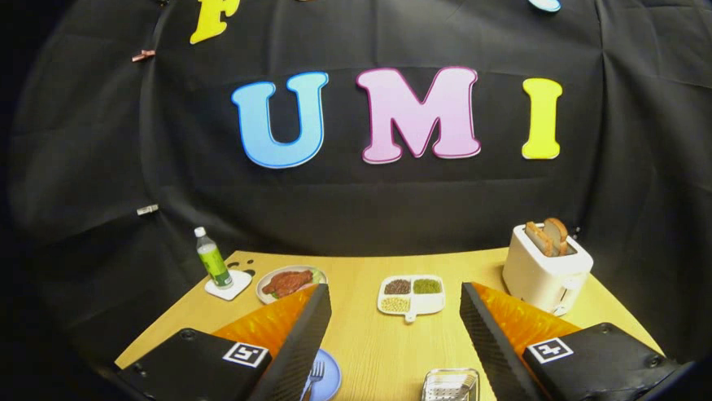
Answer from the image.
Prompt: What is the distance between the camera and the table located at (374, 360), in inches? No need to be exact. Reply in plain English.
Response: Measured from the camera, the table located at (374, 360) is 17 in away.

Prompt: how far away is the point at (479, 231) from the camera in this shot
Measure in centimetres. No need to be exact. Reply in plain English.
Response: Relative to the camera, the point at (479, 231) sits at a depth of 84 cm.

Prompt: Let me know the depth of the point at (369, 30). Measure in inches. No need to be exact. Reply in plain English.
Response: Looking through the camera, the point at (369, 30) is about 26 in away.

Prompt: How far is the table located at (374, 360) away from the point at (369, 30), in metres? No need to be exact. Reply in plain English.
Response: The estimated distance from the point at (369, 30) to the table located at (374, 360) is 0.98 m.

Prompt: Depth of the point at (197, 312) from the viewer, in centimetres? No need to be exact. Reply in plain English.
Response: The range from the camera to the point at (197, 312) is 60 cm.

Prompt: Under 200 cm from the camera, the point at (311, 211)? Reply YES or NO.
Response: YES

